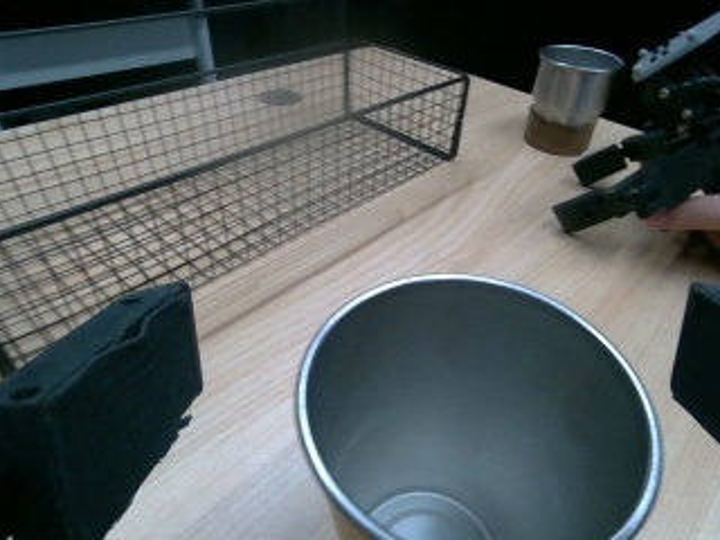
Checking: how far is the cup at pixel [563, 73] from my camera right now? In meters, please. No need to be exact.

0.43 m

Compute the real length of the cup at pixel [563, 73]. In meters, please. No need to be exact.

0.11 m

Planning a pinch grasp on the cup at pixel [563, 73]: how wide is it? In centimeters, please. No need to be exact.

6 cm

